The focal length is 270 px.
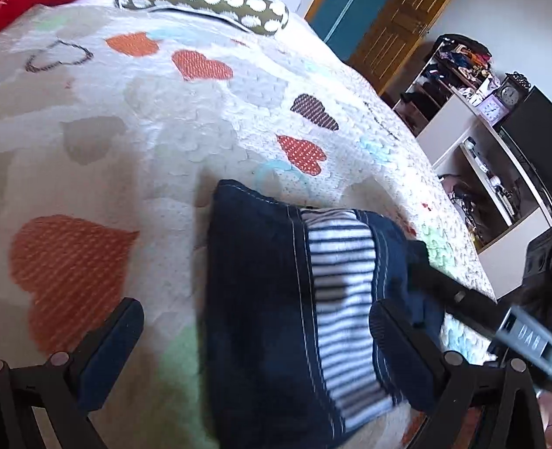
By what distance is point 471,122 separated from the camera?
1.18 m

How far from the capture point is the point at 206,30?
39.8 cm

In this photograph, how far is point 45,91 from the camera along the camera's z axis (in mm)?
174

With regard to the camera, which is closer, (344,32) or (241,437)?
(241,437)

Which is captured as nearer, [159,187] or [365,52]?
[159,187]

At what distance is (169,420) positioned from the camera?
0.10 m

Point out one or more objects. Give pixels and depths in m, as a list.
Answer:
- spotted bolster (202, 0): 0.412 m
- heart-patterned bedspread (154, 137): 0.202 m

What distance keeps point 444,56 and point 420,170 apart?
1.97 meters

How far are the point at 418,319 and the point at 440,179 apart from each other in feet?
5.42

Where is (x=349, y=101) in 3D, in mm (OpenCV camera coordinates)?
(134, -220, 435)

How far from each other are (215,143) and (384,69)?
2.65 m

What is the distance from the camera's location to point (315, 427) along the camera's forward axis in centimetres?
10.1

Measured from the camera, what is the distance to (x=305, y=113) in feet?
1.11

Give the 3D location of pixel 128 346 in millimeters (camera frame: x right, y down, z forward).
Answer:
(-55, 47, 83)

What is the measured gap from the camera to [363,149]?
1.149 feet

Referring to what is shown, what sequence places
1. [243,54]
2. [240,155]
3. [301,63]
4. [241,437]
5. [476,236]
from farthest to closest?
[476,236] → [301,63] → [243,54] → [240,155] → [241,437]

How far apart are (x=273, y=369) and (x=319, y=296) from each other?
0.138 feet

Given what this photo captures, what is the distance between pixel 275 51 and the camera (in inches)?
17.95
